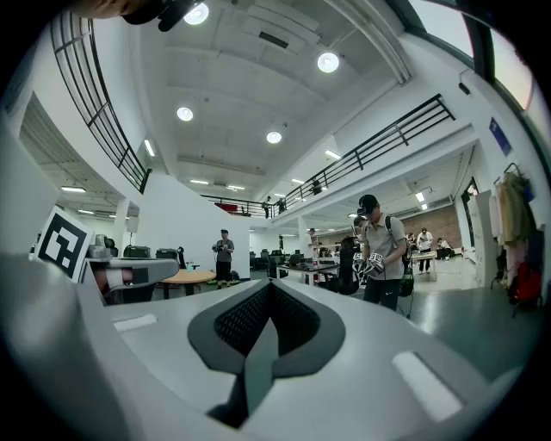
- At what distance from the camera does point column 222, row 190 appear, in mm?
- 8160 millimeters from the camera.
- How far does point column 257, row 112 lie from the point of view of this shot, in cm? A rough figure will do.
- Around 387 centimeters.
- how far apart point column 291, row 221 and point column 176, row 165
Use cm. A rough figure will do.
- Around 669 centimeters, point to point.
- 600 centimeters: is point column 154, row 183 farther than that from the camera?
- Nope.
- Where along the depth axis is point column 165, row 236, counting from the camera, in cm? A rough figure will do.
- Estimated at 311 centimeters.
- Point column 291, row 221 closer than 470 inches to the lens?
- Yep.
